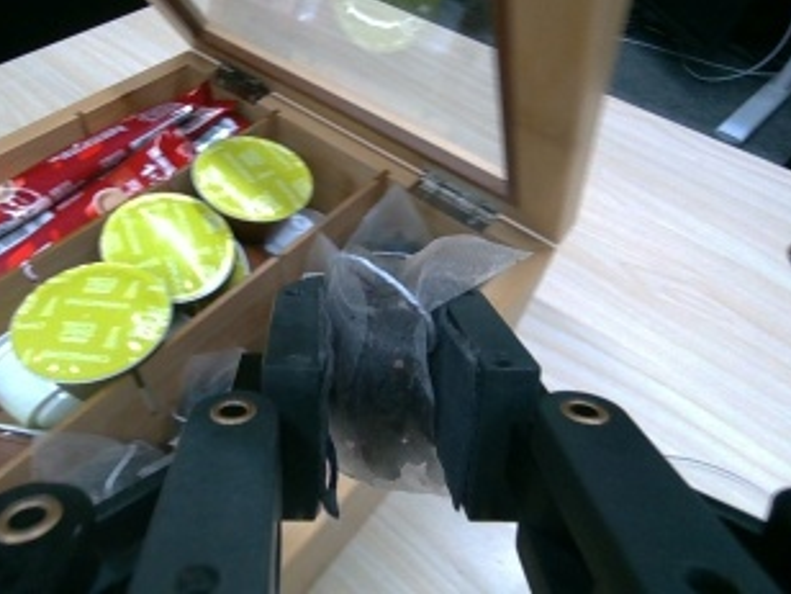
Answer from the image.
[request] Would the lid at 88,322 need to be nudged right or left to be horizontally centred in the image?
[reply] right
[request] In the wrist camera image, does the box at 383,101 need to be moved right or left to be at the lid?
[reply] left
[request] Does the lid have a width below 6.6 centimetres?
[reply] yes
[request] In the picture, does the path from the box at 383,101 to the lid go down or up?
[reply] down
